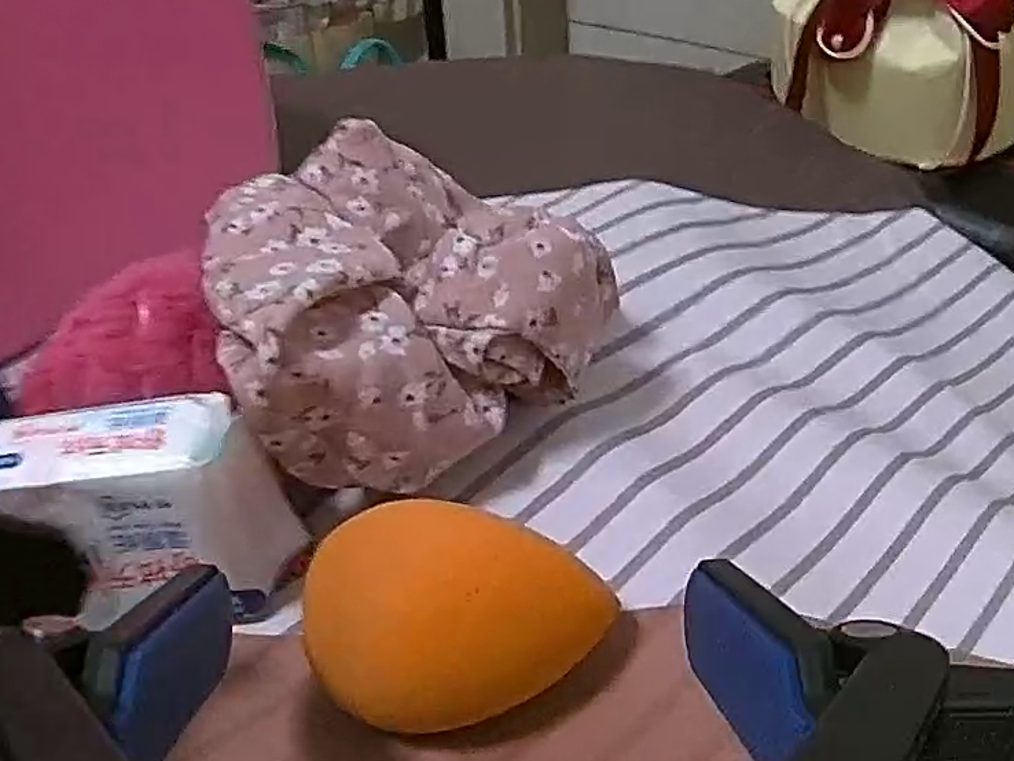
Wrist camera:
1. Does the orange egg-shaped sponge measure wider than 7 cm across? Yes or no?
no
2. For my depth test, please say which of the pink fluffy ball and the orange egg-shaped sponge is the farther object.
the pink fluffy ball
